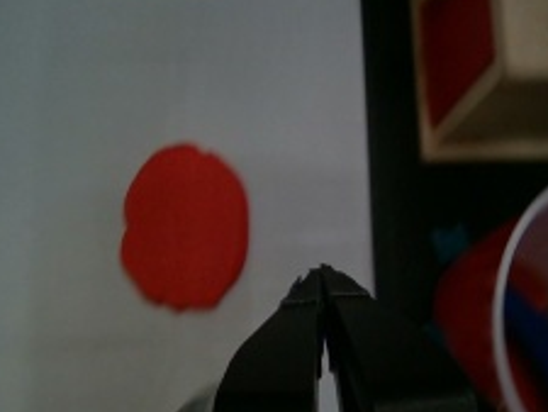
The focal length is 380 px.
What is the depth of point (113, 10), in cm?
26.4
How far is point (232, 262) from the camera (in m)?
0.247
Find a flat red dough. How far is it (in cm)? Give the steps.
Pixel: (186, 227)
Edge pixels: (125, 227), (247, 227)
Size in the image = 247 − 125 = 122 px
True size ≈ 7.9 cm
Distance = focal length × true size ÷ size in the image = 380 × 7.9 ÷ 122 = 24.6 cm
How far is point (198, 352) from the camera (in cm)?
24.8
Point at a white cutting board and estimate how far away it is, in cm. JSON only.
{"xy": [88, 76], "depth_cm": 25.8}
